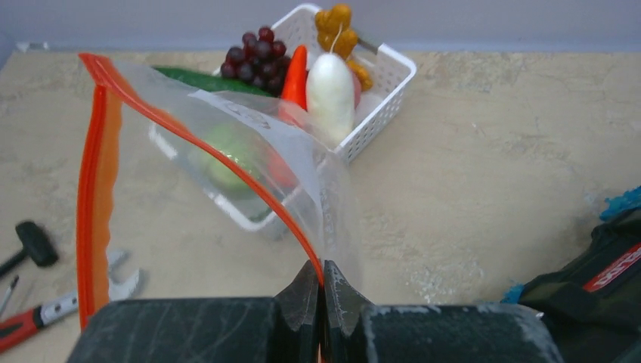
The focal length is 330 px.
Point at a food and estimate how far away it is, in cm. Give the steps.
Position in the image: (257, 62)
Opposite edges: (249, 84), (270, 28)
Span in the image = √((270 − 249)² + (84 − 28)²) = 60 px
Physical span ≈ 7.3 cm
Distance = focal length × physical span ÷ span in the image = 330 × 7.3 ÷ 60 = 40.1 cm
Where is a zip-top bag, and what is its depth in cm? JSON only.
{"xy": [168, 162], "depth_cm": 48.2}
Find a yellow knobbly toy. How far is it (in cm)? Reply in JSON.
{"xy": [332, 19], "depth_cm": 42.2}
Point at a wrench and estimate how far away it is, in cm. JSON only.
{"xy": [20, 327], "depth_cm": 38.4}
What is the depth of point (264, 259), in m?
0.414
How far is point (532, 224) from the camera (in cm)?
40.8
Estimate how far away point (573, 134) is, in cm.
45.6
